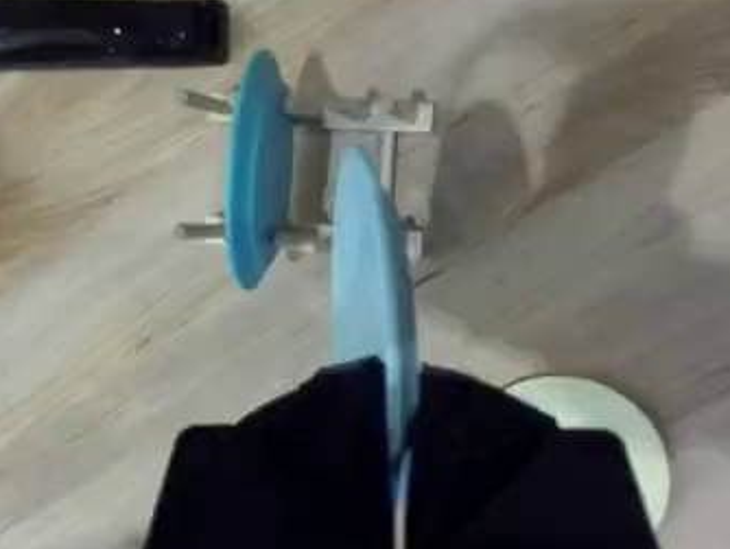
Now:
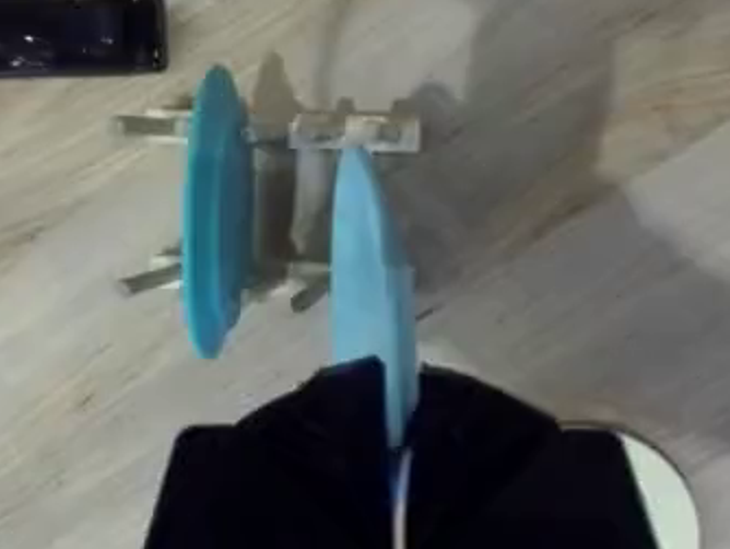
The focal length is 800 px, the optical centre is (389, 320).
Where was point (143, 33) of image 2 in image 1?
[208, 32]
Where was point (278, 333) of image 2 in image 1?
[307, 289]
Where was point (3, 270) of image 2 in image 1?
[84, 228]
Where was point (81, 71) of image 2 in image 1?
[159, 61]
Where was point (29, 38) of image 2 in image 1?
[117, 30]
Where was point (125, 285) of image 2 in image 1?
[183, 241]
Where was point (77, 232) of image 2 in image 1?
[147, 197]
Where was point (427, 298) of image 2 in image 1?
[434, 261]
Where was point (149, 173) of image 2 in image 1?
[207, 149]
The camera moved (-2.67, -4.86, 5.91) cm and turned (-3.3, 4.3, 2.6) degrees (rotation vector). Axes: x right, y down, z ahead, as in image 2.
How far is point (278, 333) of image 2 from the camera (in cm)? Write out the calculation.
Match in image 1: (307, 289)
Lens distortion: small
Without the rotation = (307, 289) rotated by (3.3, -4.3, -2.6) degrees = (243, 247)
Disparity in y = 247 − 333 = -86 px
Pixels from centre = 247 − 320 = -73 px
Depth = (focal length × move down − pixels from centre × move ahead) ÷ disparity = (800 × (-4.86) − (-73) × 5.91) ÷ (-86) = (-3888 − (-431.43)) ÷ (-86) = -3456.57 ÷ (-86) = 40.2 cm
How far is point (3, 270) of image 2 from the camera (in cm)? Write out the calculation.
Match in image 1: (84, 228)
Lens distortion: small
Without the rotation = (84, 228) rotated by (3.3, -4.3, -2.6) degrees = (5, 193)
Disparity in y = 193 − 270 = -77 px
Pixels from centre = 193 − 320 = -127 px
Depth = (focal length × move down − pixels from centre × move ahead) ÷ disparity = (800 × (-4.86) − (-127) × 5.91) ÷ (-77) = (-3888 − (-750.57)) ÷ (-77) = -3137.43 ÷ (-77) = 40.7 cm
